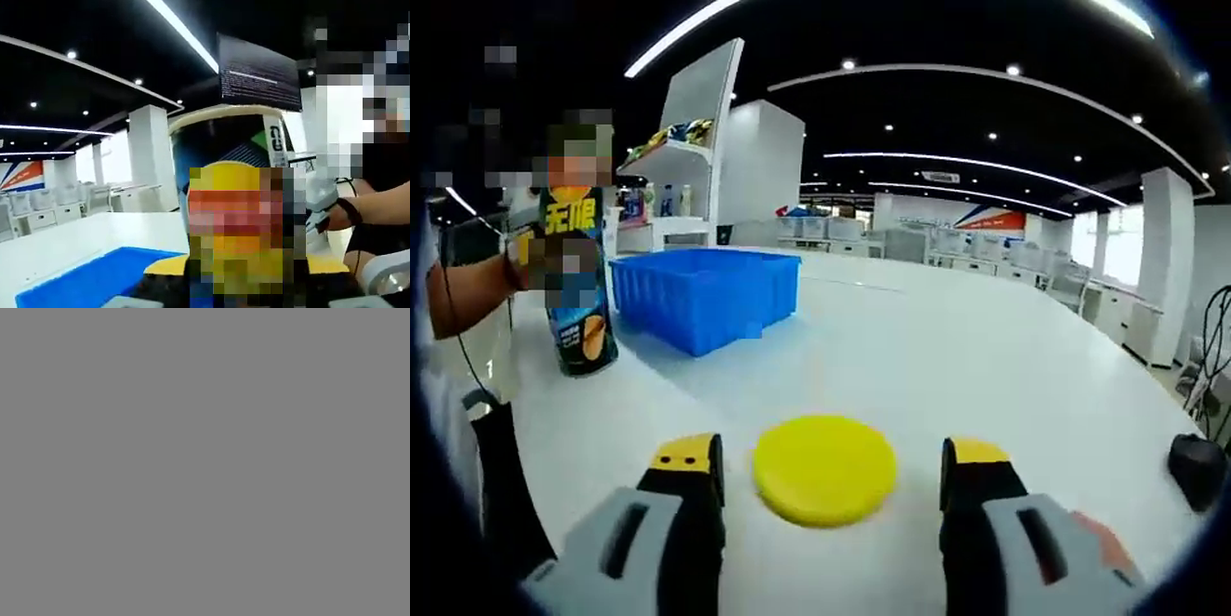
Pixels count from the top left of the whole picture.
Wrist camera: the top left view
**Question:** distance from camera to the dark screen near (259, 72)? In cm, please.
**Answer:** 90.9 cm

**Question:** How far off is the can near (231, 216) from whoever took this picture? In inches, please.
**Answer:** 3.4 in

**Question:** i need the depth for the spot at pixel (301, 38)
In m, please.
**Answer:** 2.552 m

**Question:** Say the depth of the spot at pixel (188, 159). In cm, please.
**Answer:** 9.9 cm

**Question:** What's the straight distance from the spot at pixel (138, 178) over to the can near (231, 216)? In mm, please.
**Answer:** 4719 mm

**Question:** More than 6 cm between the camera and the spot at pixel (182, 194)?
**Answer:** Yes

